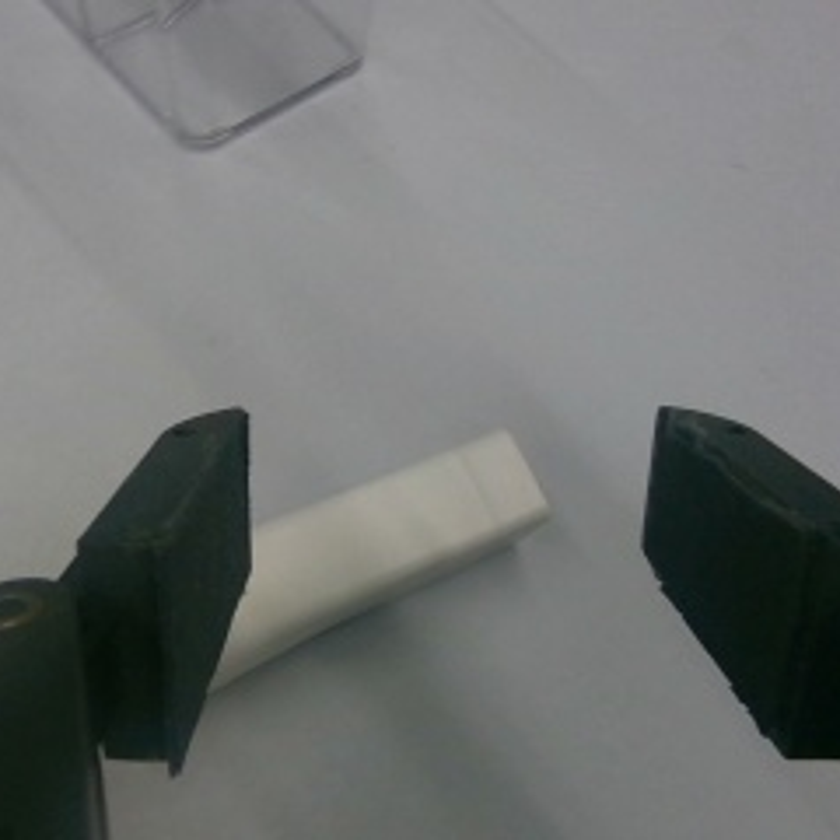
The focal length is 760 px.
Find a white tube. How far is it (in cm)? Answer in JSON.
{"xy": [369, 544], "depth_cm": 13.2}
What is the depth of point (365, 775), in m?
0.14
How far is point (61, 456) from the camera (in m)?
0.15
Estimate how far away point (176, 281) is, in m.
0.17
